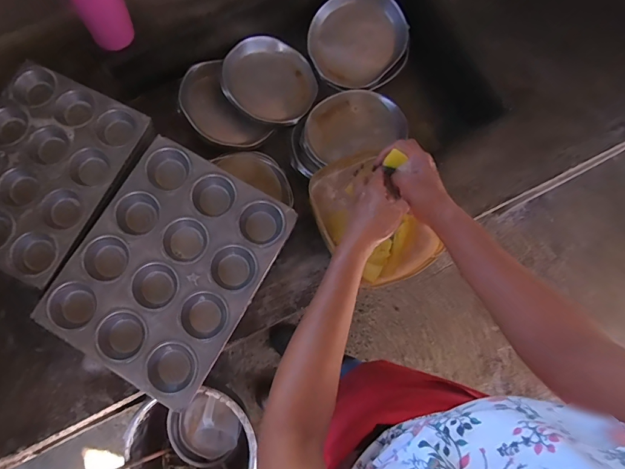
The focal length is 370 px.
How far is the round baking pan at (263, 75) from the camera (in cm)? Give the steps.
Edges: (221, 85), (318, 85)
True size ≈ 20.4 cm
Apparent size = 318 - 221 = 97 px
Distance from the camera = focal length × true size / apparent size = 370 × 20.4 / 97 = 77.8 cm
